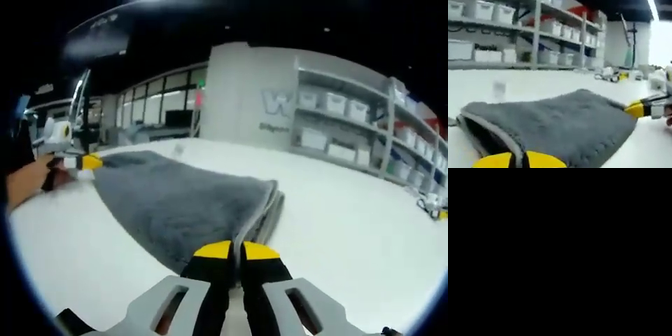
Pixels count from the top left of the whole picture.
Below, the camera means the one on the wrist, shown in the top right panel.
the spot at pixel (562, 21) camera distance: 3.9 m
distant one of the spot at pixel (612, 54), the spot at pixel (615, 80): The spot at pixel (612, 54)
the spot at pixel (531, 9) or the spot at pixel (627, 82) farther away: The spot at pixel (531, 9)
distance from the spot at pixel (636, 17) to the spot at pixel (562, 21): 3.1 m
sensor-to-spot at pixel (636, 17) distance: 5.1 m
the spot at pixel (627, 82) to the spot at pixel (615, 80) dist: 0.2 m
